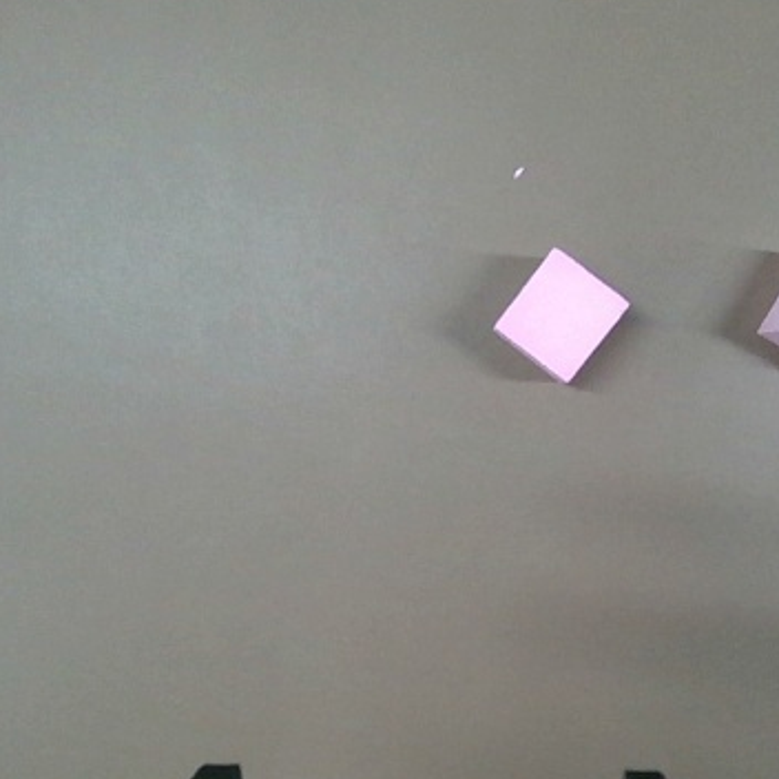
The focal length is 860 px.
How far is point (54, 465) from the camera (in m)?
0.608
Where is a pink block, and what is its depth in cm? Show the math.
Location: (563, 310)
Opposite edges: (530, 356), (592, 275)
Span in the image = √((592 − 530)² + (356 − 275)²) = 102 px
Physical span ≈ 6.3 cm
Depth = focal length × physical span / span in the image = 860 × 6.3 / 102 = 53.1 cm
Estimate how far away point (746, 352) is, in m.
0.608
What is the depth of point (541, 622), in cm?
63.4
